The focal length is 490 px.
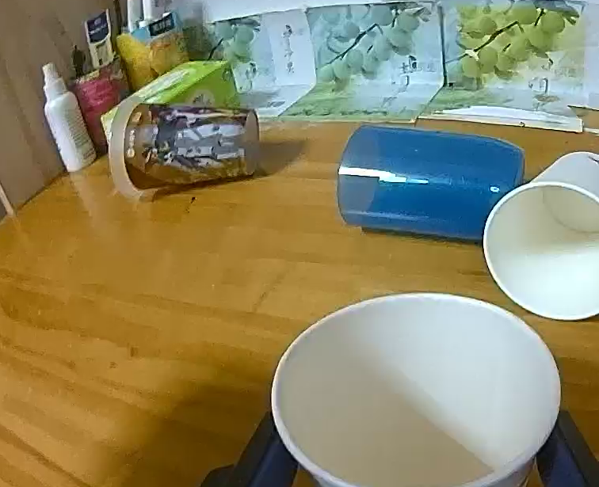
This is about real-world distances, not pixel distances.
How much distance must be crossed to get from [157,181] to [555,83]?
390 mm

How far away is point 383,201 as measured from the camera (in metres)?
0.27

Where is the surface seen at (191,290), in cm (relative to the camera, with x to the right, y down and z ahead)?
(-6.8, 2.7, 30.0)

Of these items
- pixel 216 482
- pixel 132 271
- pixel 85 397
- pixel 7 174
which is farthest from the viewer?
pixel 7 174

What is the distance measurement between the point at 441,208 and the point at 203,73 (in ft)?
1.10

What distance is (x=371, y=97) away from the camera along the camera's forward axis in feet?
1.63

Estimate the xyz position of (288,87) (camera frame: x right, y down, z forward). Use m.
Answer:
(-0.019, -0.188, 0.577)

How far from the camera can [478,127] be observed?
397 mm

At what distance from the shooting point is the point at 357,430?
0.12 meters

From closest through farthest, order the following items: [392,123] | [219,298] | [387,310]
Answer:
[387,310], [219,298], [392,123]

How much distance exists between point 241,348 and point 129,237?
0.568 feet

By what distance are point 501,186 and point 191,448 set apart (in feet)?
0.66

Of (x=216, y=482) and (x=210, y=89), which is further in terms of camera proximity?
(x=210, y=89)

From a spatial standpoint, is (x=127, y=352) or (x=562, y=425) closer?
(x=562, y=425)

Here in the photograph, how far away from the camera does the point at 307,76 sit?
1.864ft

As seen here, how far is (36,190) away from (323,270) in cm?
42.1

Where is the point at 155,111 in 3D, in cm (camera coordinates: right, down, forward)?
(-12.1, -10.7, 38.0)

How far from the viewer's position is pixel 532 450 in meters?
0.08

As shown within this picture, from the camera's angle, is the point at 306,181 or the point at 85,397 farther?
the point at 306,181

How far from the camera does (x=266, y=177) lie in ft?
1.30

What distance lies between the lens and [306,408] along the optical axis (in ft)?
0.37

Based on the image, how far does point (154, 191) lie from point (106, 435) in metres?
0.25

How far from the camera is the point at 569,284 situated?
0.21 m
